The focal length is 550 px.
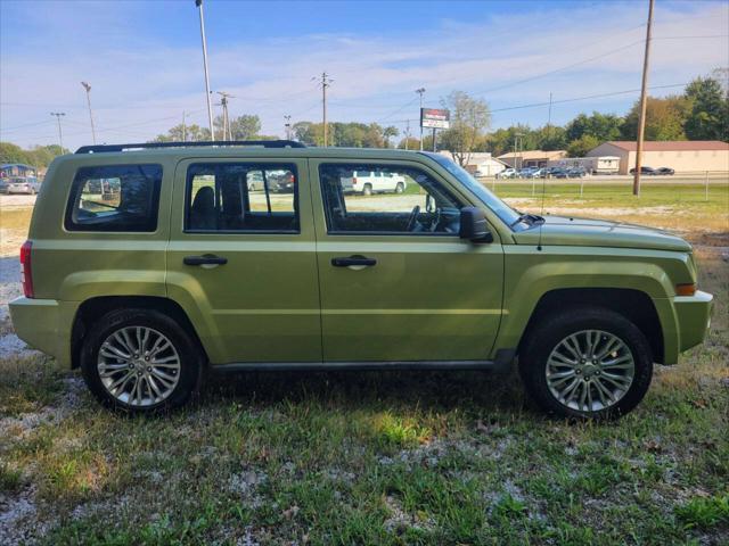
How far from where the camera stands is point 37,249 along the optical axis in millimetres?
3746

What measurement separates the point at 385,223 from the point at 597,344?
1.71 meters

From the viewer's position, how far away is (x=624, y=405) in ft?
12.7

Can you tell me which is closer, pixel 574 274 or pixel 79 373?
pixel 574 274

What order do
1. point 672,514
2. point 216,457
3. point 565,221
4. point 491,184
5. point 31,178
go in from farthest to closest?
point 31,178
point 491,184
point 565,221
point 216,457
point 672,514

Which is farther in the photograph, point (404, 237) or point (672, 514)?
point (404, 237)

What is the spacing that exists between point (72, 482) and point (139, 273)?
1355 mm

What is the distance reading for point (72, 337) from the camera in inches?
152

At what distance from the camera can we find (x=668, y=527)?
2732 mm

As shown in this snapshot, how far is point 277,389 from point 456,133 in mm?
74627

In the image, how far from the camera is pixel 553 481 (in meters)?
3.14

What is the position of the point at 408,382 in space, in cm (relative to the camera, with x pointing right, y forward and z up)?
(38, 469, -94)

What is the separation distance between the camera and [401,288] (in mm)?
3729

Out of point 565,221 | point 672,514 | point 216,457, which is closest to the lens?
point 672,514

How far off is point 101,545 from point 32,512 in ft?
2.04

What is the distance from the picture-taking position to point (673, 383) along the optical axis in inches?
177

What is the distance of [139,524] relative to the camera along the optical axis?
2.79 metres

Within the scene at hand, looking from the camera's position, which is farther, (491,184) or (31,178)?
(31,178)

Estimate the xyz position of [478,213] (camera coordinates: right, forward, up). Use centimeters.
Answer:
(75, 357, 39)

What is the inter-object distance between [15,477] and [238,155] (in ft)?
8.00

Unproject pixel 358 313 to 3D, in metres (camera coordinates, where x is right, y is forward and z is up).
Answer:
(-0.04, 3.78, -0.28)

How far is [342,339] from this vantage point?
3.84m

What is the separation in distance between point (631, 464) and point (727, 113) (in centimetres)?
9366
